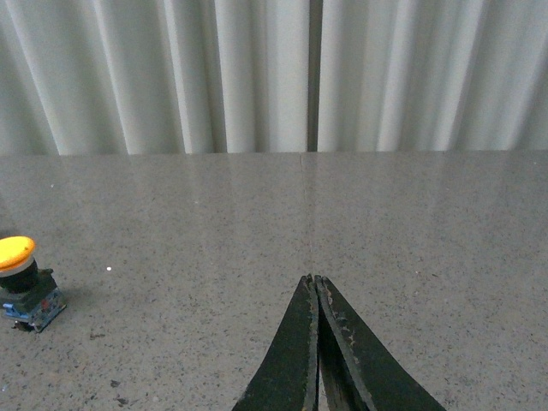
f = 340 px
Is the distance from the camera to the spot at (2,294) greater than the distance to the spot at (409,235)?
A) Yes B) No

B

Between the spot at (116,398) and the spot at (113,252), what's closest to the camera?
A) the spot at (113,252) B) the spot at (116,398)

B

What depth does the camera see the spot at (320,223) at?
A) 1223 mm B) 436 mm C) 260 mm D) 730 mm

B

